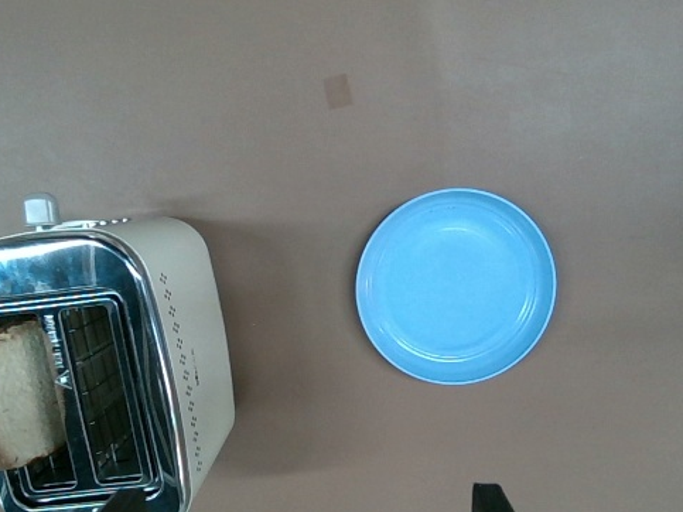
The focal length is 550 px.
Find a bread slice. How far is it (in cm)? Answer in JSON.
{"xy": [9, 399], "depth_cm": 37.9}
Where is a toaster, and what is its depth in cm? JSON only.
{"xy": [119, 290], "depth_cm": 38.7}
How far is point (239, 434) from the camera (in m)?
0.60
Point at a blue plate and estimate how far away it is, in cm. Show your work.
Position in the image: (454, 276)
Edges: (357, 286), (555, 286)
Apparent span = 555 - 357 = 198 px
Real span ≈ 19.8 cm
Depth = focal length × real span / apparent span = 550 × 19.8 / 198 = 55.0 cm
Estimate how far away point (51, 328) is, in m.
0.39
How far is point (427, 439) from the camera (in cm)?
59.9
